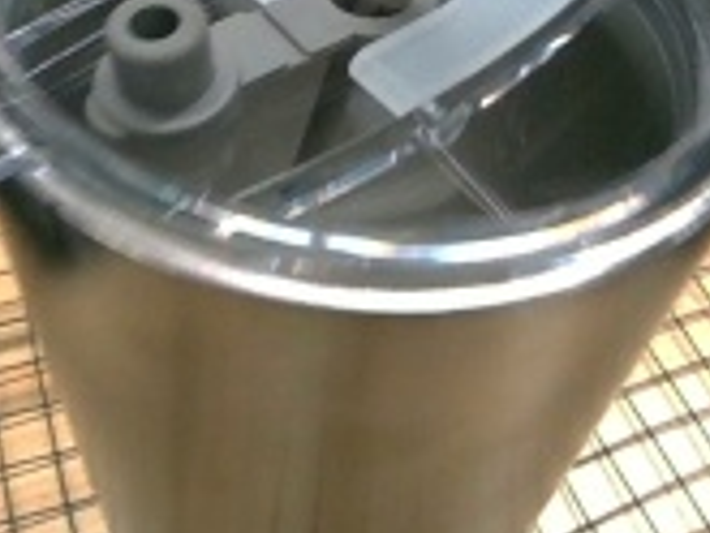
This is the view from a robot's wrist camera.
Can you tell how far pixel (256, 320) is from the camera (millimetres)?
68 millimetres
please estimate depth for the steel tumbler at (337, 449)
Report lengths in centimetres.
9.3 centimetres
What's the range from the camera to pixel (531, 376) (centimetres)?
8.8 centimetres
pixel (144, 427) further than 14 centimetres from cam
no
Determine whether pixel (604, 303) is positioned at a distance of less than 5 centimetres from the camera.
no
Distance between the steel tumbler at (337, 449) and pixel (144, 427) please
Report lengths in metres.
0.023 metres
